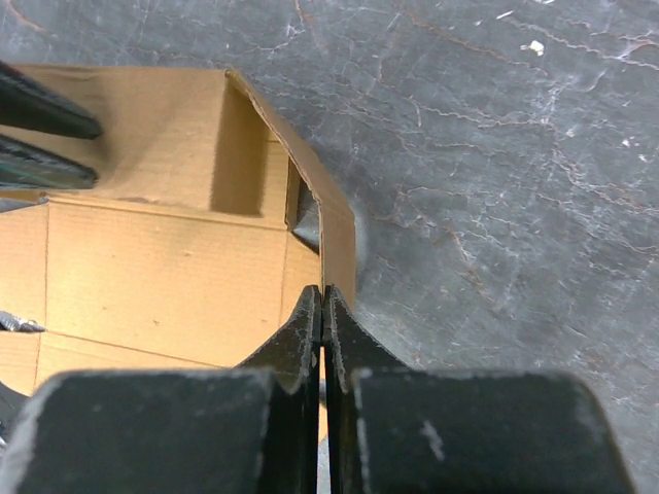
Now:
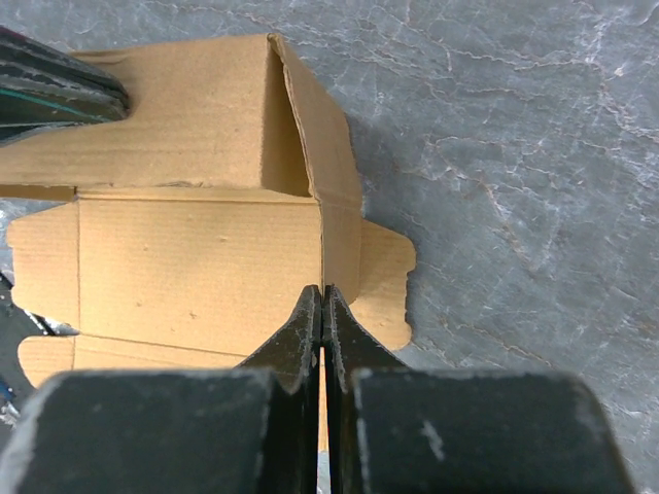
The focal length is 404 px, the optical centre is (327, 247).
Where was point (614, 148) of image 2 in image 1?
[566, 202]
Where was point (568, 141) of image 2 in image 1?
[527, 194]
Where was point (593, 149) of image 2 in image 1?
[548, 202]
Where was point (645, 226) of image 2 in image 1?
[593, 272]
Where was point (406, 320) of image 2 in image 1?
hidden
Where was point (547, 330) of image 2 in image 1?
[508, 364]
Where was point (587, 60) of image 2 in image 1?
[542, 121]
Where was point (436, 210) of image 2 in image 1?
[407, 255]
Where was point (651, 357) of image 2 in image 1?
[598, 387]
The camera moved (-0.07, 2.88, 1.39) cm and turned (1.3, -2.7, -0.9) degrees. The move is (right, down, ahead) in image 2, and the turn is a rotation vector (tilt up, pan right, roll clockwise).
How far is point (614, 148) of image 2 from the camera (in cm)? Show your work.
Same point in image 1: (566, 202)
Lens distortion: small
Corrected for the turn = (566, 202) rotated by (-1.3, 2.7, 0.9) degrees = (593, 214)
Disparity in y = 214 - 148 = 66 px
Pixels from centre = 214 - 247 = -33 px
Depth = (focal length · move down - pixels from centre · move ahead) / disparity = (404 · 2.88 - (-33) · 1.39) / 66 = (1163.52 - (-45.87)) / 66 = 1209.39 / 66 = 18.3 cm
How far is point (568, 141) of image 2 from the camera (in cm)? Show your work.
Same point in image 1: (527, 194)
Lens distortion: small
Corrected for the turn = (527, 194) rotated by (-1.3, 2.7, 0.9) degrees = (551, 205)
Disparity in y = 205 - 141 = 64 px
Pixels from centre = 205 - 247 = -42 px
Depth = (focal length · move down - pixels from centre · move ahead) / disparity = (404 · 2.88 - (-42) · 1.39) / 64 = (1163.52 - (-58.38)) / 64 = 1221.9 / 64 = 19.1 cm
